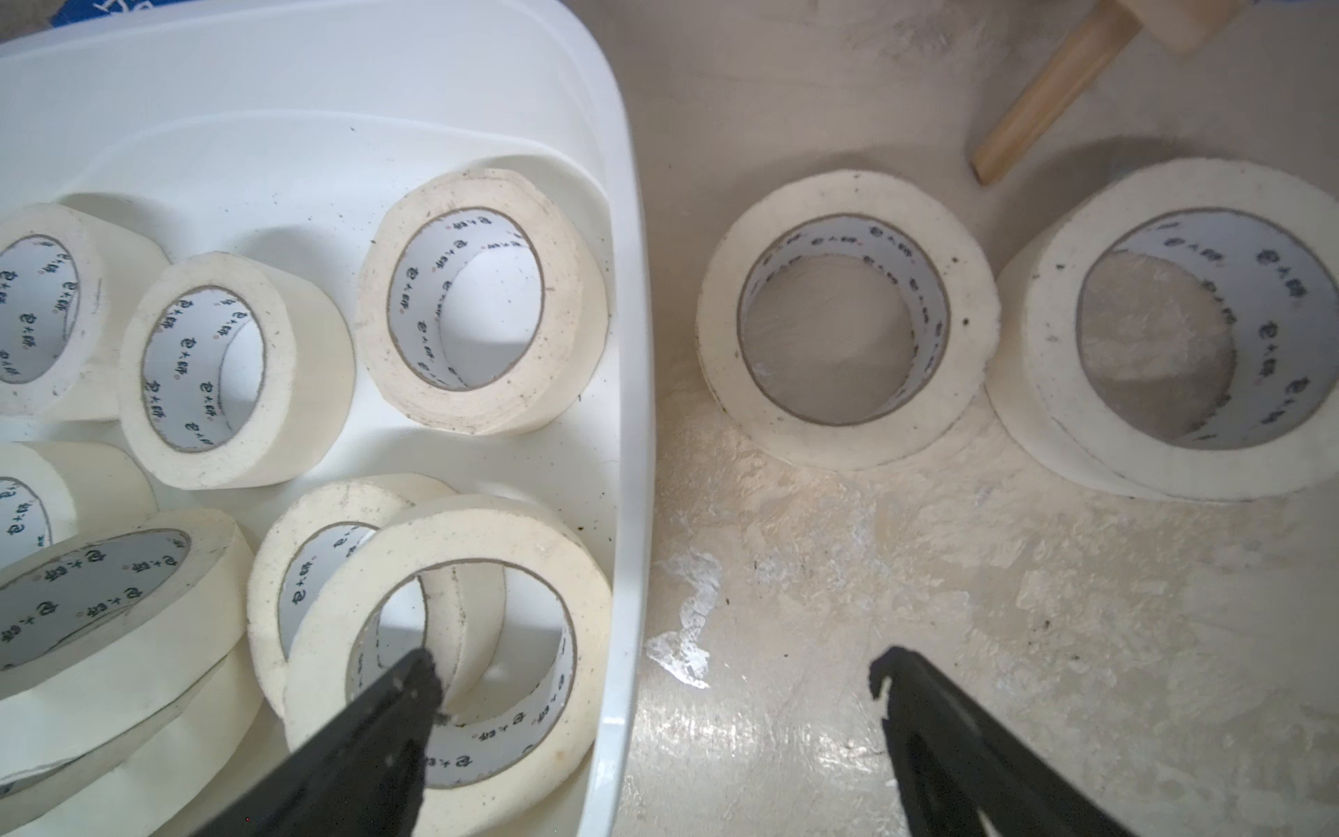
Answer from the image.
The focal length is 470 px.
1. If the gripper fingers can only open to 20 cm, is the art tape roll at pixel x=867, y=216 too wide to fit between them? (yes/no)
No.
2. Compared to the art tape roll at pixel x=867, y=216, does the cream masking-tape roll at pixel x=197, y=385 lie to the left or the right in this wrist-camera image?
left
3. To get to the cream masking-tape roll at pixel x=197, y=385, what vertical direction in the photo does the art tape roll at pixel x=867, y=216 need to move in?
down
